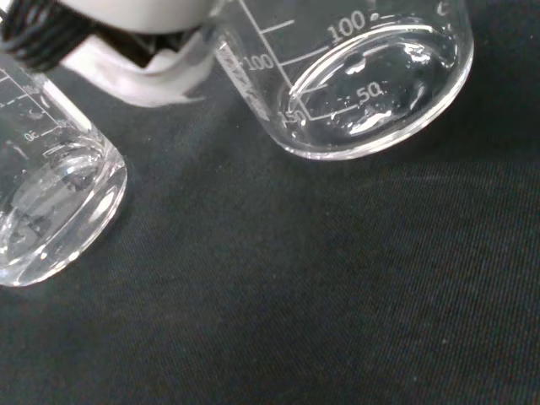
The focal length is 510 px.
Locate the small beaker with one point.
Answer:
(50, 212)

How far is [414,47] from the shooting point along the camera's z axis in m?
0.14

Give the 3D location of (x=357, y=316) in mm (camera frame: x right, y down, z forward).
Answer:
(18, 24, 110)

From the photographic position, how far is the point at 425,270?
109 millimetres

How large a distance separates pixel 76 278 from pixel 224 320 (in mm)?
64

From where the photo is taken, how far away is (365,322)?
0.11 m

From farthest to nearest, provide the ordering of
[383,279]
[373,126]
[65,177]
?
[65,177]
[373,126]
[383,279]

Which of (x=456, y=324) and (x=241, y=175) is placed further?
(x=241, y=175)

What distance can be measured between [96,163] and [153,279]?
6.5 cm

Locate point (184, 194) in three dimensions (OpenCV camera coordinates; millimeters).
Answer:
(-29, -3, 168)

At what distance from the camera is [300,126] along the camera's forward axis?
5.81 inches

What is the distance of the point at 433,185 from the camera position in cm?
12.3

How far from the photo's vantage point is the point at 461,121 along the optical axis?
5.20 inches

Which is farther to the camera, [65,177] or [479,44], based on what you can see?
[65,177]

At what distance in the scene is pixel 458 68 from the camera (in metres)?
0.14

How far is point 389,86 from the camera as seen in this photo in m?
0.14
